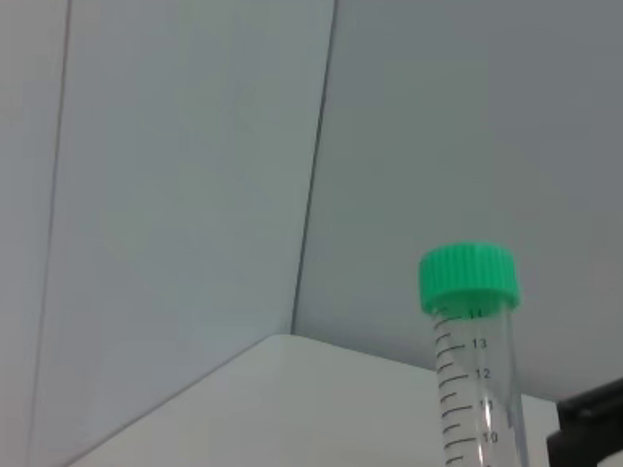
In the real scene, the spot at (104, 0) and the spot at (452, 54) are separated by 38.7 cm, point to point.
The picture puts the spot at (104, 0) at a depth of 53.4 cm.
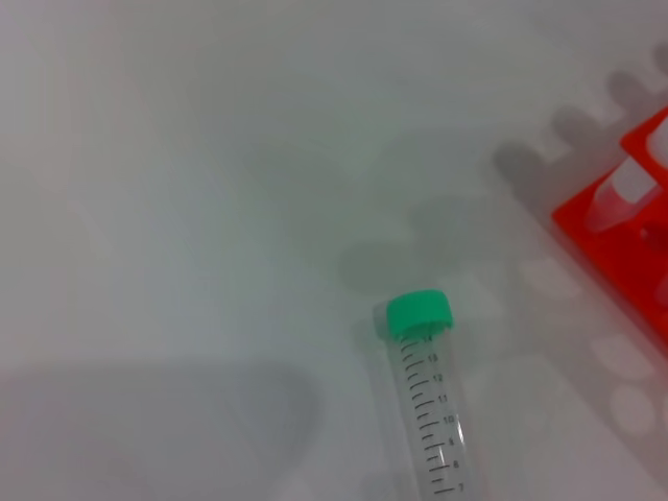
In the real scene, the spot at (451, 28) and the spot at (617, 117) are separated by 7.9 cm, point to point.
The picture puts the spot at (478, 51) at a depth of 27.2 cm.
